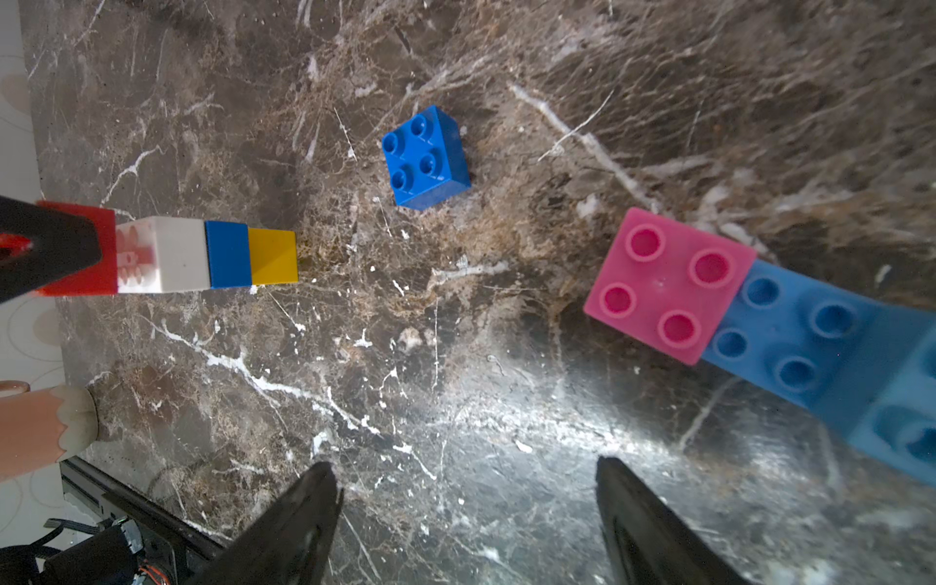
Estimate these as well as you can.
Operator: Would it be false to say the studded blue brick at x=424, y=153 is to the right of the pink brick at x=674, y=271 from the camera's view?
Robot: yes
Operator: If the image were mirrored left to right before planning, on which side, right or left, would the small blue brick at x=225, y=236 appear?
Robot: right
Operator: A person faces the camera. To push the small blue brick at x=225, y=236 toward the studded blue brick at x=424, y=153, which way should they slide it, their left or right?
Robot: left
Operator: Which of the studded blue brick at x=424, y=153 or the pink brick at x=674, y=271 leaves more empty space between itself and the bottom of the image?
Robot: the studded blue brick
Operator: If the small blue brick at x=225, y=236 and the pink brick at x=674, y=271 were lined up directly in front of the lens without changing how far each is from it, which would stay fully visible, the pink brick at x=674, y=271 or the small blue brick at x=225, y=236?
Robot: the pink brick
